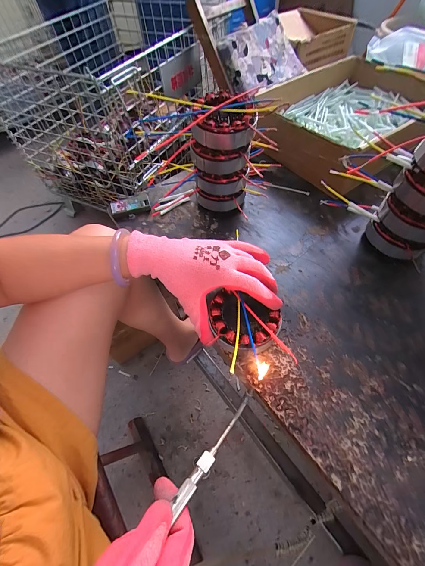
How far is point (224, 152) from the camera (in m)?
0.36
